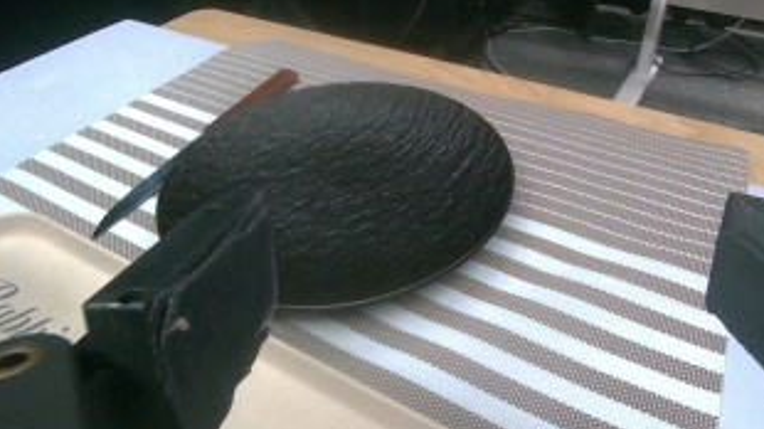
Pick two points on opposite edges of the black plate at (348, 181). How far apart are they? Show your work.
Real size: about 20.2 cm
Edges: (161, 196), (511, 196)
Size in the image = 511 - 161 = 350 px
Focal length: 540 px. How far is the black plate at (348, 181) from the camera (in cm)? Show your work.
Depth = focal length * real size / size in the image = 540 * 20.2 / 350 = 31.2 cm
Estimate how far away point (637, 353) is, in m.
0.250
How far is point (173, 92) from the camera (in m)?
0.446
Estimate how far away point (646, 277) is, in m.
0.284
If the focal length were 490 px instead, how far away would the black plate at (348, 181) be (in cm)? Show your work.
Depth = focal length * real size / size in the image = 490 * 20.2 / 350 = 28.3 cm
